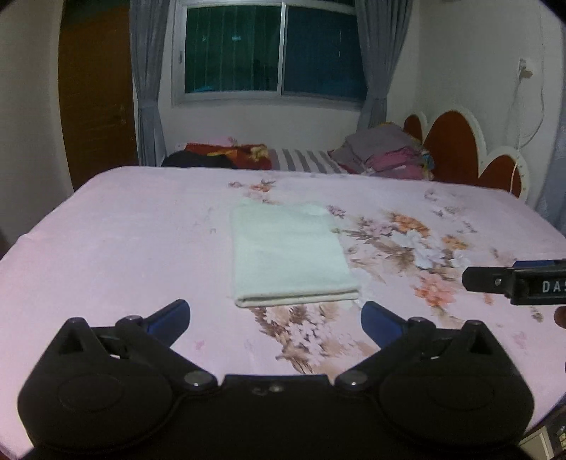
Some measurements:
| estimated 3D distance, the point at column 421, row 70 to the point at column 489, row 131 (meters) | 1.0 |
| depth of the point at column 421, row 70 (meters) | 1.6 |
| the point at column 214, row 148 camera distance (meters) | 1.6 |
